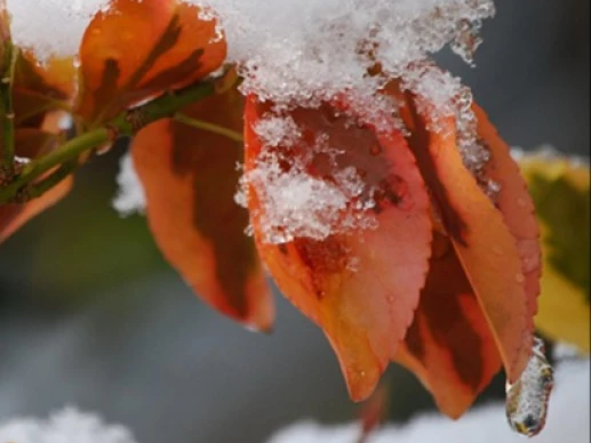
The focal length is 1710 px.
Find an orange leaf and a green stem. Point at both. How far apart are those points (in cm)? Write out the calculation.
Orange leaf: at (353, 259), depth ≈ 22.1 cm
Green stem: at (61, 156), depth ≈ 22.7 cm
Offset in the image plane ≈ 4.0 cm
Depth offset = 22.7 − 22.1 = 0.6 cm
Straight-line distance = √(offset in the image plane² + depth offset²) = √(4.0² + 0.6²) = 4.0 cm
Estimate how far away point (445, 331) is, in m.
0.241
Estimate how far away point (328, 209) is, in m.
0.221
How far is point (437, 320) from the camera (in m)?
0.242
